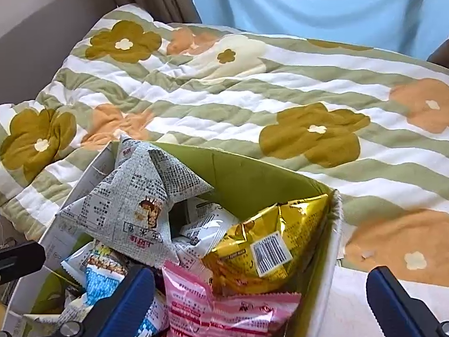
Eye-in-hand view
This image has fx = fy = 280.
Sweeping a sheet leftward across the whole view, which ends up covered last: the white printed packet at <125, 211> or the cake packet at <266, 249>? the white printed packet
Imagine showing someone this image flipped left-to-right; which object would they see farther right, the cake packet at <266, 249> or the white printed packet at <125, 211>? the white printed packet
